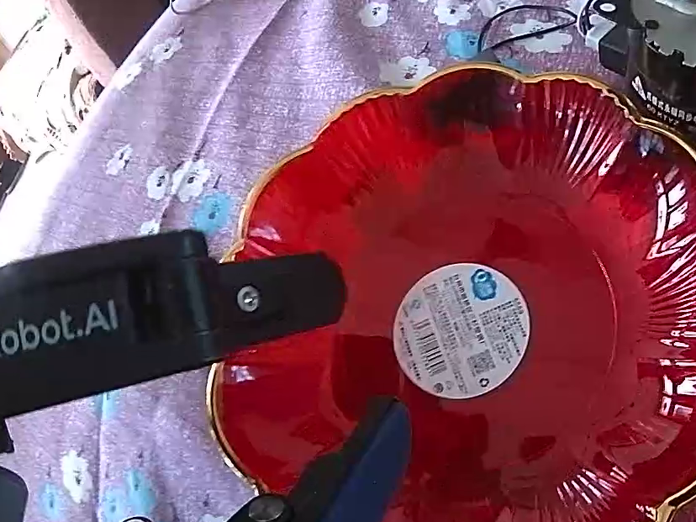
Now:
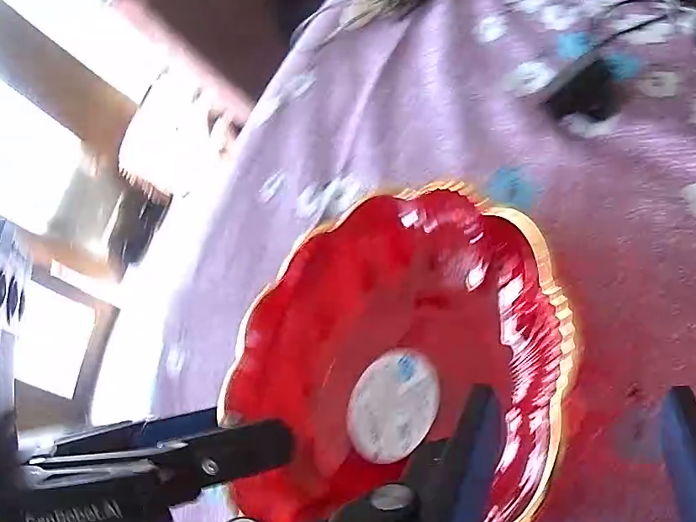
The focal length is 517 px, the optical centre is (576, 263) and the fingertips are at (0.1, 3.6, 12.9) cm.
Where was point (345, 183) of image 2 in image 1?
[199, 166]
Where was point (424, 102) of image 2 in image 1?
[294, 85]
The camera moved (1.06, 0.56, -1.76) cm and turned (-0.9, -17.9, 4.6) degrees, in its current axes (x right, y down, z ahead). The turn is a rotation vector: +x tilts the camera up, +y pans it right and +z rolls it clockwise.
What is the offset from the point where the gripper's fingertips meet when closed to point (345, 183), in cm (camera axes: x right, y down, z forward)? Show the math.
Same point in image 1: (199, 166)
Lens distortion: too large to triangulate
Estimated depth ≈ 25.2 cm
Right of the camera ≈ -12.2 cm
Down from the camera ≈ -4.2 cm
Offset = (right, down, depth) − fingertips = (-12.2, -4.2, 25.2) − (0.1, 3.6, 12.9) = (-12.3, -7.8, 12.3) cm
Would the fingertips close on that exact spot? no
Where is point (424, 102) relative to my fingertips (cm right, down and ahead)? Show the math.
Same point in image 1: (294, 85)
Lens distortion: too large to triangulate
Estimated depth ≈ 25.3 cm
Right of the camera ≈ -8.0 cm
Down from the camera ≈ -8.4 cm
Offset = (right, down, depth) − fingertips = (-8.0, -8.4, 25.3) − (0.1, 3.6, 12.9) = (-8.1, -12.0, 12.4) cm
Would the fingertips close on that exact spot? no
